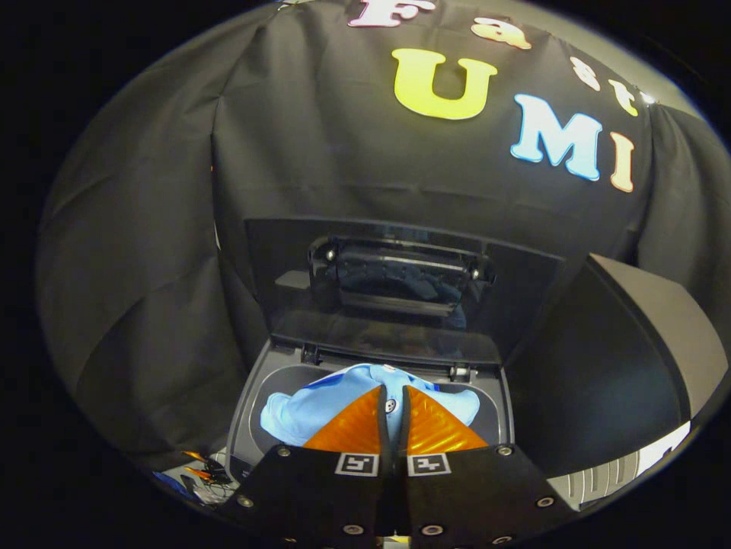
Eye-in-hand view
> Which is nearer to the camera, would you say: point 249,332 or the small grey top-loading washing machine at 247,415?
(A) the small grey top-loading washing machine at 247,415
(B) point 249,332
(A)
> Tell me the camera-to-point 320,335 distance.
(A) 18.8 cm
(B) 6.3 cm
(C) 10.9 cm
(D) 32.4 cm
(D)
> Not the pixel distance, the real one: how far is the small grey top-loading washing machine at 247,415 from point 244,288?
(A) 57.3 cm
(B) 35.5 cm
(A)
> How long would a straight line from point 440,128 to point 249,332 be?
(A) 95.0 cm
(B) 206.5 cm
(A)
